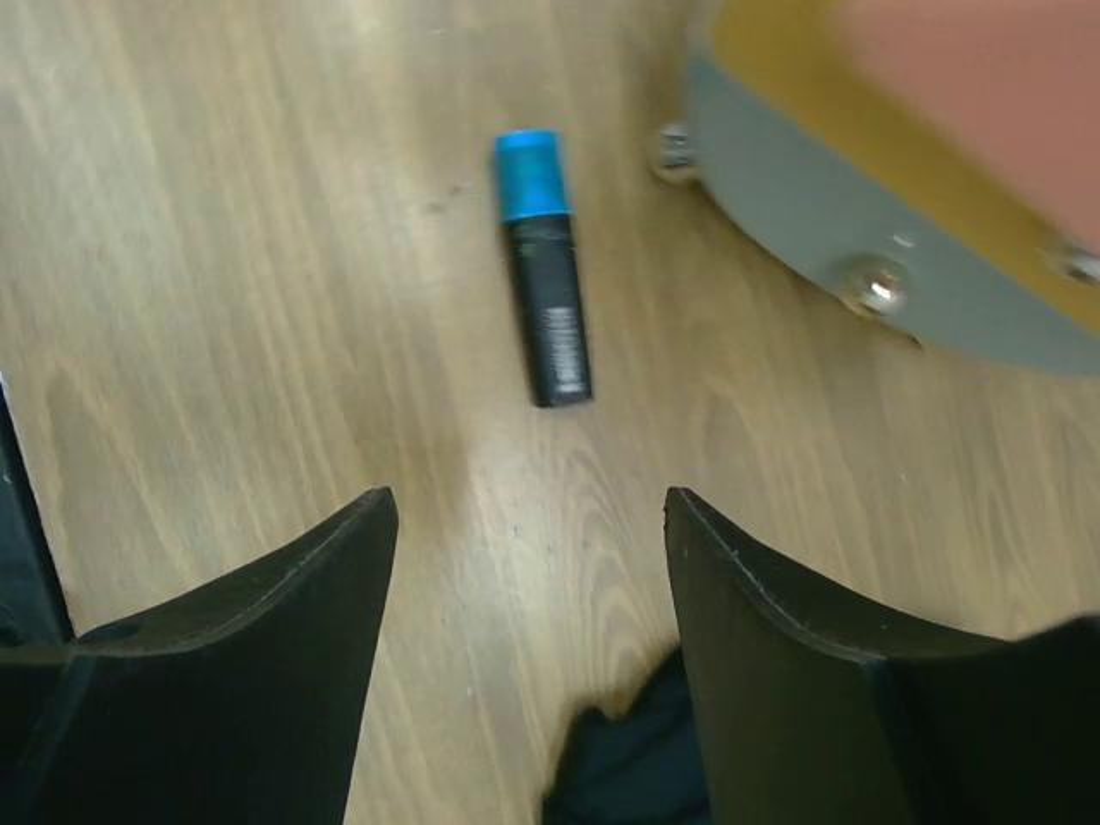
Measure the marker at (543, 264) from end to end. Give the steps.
True span: about 10.5 cm
Edges: (521, 131), (567, 404)
Span in the image = sqrt((567 - 521)^2 + (404 - 131)^2) = 277 px
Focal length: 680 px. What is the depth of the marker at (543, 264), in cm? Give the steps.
Depth = focal length * true span / span in the image = 680 * 10.5 / 277 = 25.8 cm
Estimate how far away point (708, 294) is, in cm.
29.4
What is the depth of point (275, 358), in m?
0.245
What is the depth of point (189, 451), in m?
0.237
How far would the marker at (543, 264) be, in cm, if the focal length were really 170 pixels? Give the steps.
Depth = focal length * true span / span in the image = 170 * 10.5 / 277 = 6.4 cm
